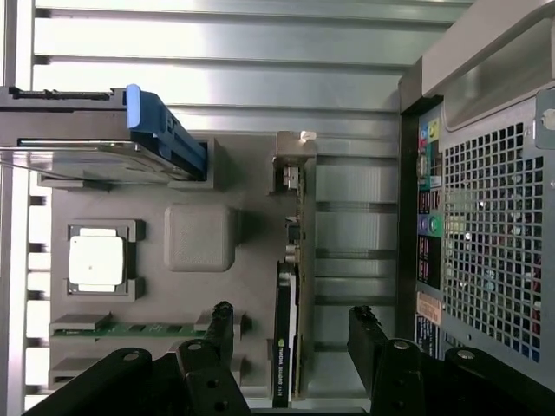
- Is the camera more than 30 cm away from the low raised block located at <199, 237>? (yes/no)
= No.
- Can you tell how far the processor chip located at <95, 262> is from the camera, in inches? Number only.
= 10.4
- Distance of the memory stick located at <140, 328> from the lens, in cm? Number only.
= 26.9
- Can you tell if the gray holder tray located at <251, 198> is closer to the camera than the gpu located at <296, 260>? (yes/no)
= No.
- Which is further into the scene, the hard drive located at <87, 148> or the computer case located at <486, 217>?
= computer case
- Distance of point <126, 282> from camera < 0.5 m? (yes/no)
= Yes.
